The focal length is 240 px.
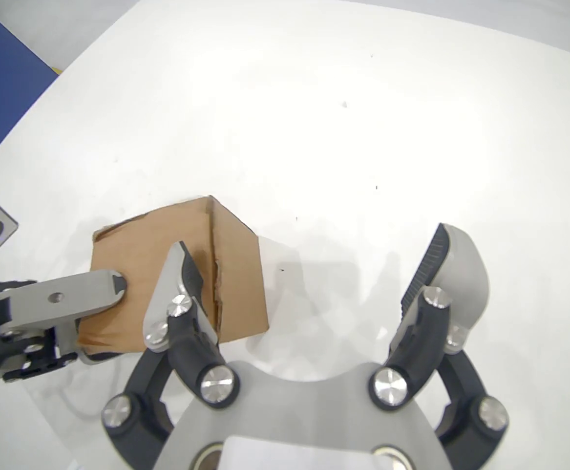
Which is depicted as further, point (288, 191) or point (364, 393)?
point (288, 191)

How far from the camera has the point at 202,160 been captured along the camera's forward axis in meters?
0.262

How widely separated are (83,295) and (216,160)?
0.184 meters

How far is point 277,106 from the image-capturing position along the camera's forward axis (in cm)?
26.6

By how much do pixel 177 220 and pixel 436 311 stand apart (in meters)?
0.134

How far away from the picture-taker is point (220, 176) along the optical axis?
0.249 meters

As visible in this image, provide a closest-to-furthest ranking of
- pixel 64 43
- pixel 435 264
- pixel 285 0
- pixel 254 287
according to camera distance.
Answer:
pixel 435 264 < pixel 254 287 < pixel 285 0 < pixel 64 43

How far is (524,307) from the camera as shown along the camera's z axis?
0.155m

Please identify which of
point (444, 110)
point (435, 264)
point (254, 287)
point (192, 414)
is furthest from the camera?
point (444, 110)

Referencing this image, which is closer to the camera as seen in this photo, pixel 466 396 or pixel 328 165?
pixel 466 396

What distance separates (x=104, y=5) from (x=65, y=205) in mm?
3342

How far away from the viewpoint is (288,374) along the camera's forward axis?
17.6 centimetres

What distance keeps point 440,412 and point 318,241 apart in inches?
5.73

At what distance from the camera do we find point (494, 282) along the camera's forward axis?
16.4 centimetres

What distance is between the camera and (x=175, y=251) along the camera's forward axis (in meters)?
0.105

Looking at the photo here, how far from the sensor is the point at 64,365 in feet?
0.500

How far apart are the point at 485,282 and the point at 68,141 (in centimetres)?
47.8

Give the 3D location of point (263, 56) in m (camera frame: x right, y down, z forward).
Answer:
(-0.027, -0.237, 0.301)

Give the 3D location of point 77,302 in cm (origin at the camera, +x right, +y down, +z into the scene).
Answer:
(-9.5, 3.1, 10.9)

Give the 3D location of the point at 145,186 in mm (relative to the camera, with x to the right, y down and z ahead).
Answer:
(-154, -55, 267)

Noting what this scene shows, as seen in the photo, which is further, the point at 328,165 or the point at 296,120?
the point at 296,120

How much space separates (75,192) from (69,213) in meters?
0.029

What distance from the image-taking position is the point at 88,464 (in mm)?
185
